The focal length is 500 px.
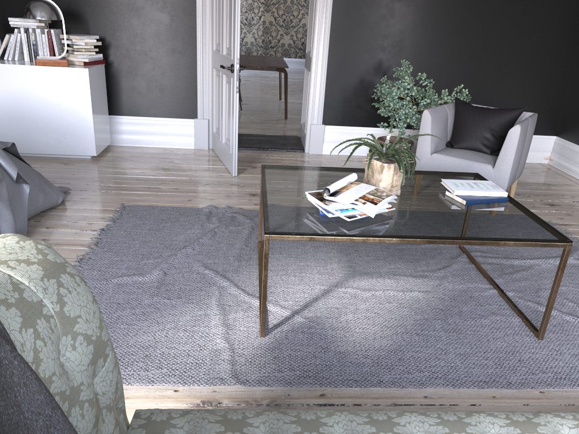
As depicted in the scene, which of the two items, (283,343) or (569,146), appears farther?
(569,146)

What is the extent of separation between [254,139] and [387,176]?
3.64m

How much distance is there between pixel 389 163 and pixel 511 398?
1.31m

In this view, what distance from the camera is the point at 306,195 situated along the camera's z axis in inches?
107

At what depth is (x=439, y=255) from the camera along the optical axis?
344cm

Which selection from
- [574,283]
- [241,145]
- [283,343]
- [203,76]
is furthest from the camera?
[241,145]

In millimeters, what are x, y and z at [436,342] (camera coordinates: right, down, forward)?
(730, 573, 2495)

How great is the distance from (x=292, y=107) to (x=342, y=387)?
22.8 feet

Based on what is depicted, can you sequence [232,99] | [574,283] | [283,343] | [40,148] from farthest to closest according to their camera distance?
[40,148] > [232,99] > [574,283] > [283,343]

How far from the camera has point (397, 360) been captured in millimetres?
2341

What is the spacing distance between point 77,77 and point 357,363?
12.8ft

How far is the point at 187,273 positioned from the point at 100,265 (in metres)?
0.53

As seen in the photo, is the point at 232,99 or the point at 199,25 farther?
the point at 199,25

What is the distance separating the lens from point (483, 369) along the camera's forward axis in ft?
7.61

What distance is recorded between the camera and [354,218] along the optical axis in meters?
2.36

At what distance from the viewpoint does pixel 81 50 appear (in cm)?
487

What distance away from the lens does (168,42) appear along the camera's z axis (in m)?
5.24

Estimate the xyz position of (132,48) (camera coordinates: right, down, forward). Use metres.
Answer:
(-1.64, -1.87, 5.24)

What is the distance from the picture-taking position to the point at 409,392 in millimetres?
2154

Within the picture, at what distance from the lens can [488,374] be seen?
2.29m

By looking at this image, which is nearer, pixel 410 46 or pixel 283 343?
pixel 283 343

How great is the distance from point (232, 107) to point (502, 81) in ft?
10.3

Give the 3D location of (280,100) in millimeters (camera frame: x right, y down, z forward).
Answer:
(-171, -2319, 9171)
